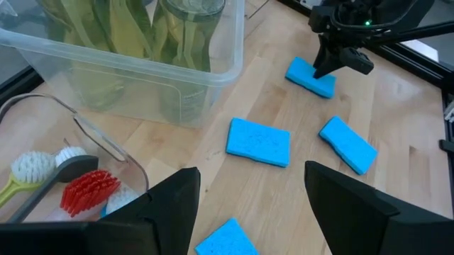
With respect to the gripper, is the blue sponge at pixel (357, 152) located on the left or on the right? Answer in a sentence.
The blue sponge at pixel (357, 152) is positioned to the gripper's right.

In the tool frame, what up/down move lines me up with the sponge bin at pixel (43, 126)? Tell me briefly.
You'd move 5.0 cm down.

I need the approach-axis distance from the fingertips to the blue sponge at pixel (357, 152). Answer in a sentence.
The forward offset of the blue sponge at pixel (357, 152) from the gripper's fingertips along the approach axis is 27.9 cm.

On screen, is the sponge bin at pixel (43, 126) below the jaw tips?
No.

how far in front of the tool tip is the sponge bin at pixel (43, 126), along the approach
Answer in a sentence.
The approach depth from the fingertips to the sponge bin at pixel (43, 126) is about 20.5 cm.

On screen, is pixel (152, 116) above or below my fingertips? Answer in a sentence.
In the photo, pixel (152, 116) is above the fingertips.

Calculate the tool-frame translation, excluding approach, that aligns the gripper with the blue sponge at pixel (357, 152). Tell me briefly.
Move 22.2 cm to the right and 12.5 cm down.

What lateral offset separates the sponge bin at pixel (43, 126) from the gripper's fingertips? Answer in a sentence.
The side offset from the fingertips to the sponge bin at pixel (43, 126) works out to 27.2 cm to the left.

